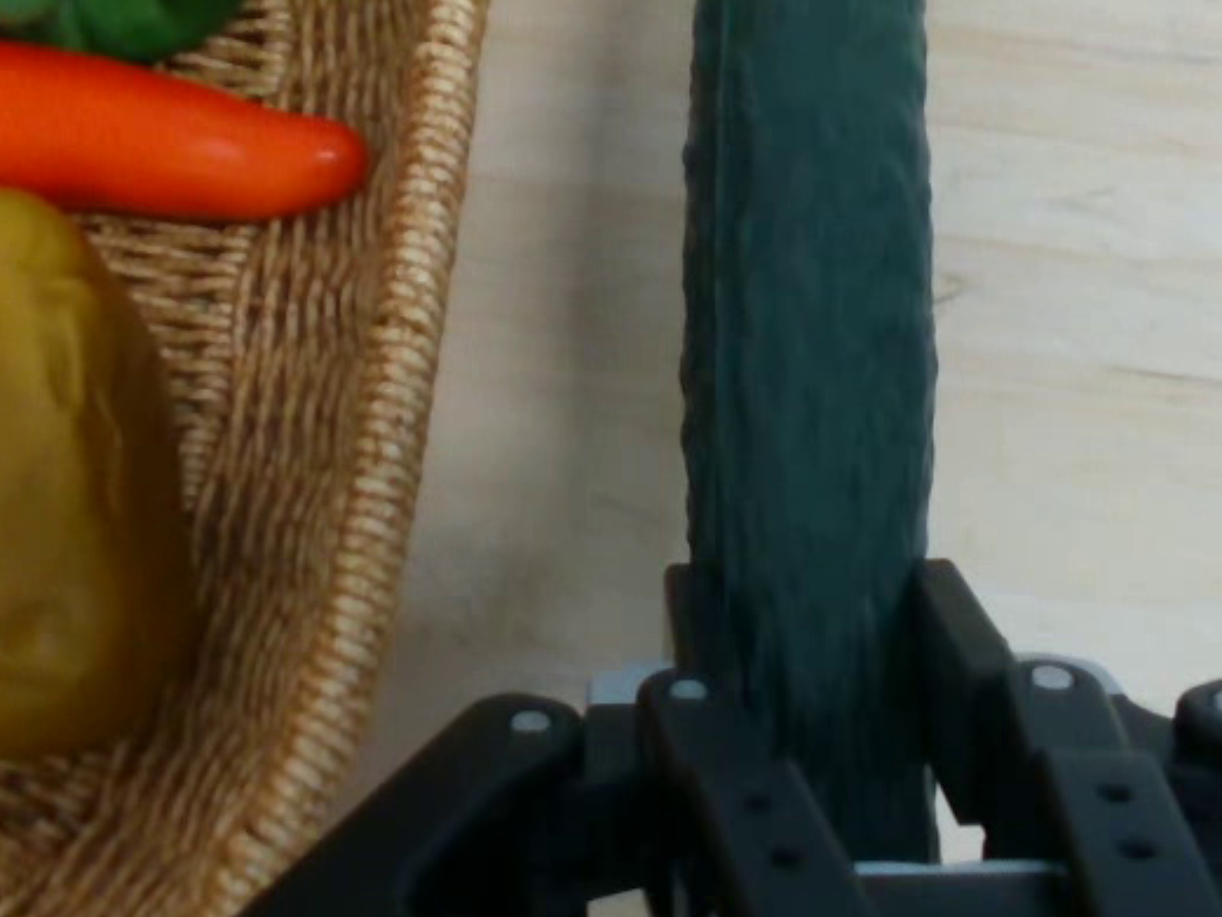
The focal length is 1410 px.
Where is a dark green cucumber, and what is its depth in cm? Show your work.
Pixel: (810, 367)
Endpoints: (686, 389), (932, 389)
Span in the image = 932 - 686 = 246 px
True span ≈ 3.3 cm
Distance from the camera = focal length · true span / span in the image = 1410 · 3.3 / 246 = 18.9 cm
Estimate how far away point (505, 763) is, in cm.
13.7
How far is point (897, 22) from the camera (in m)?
0.203
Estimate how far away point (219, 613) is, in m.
0.261
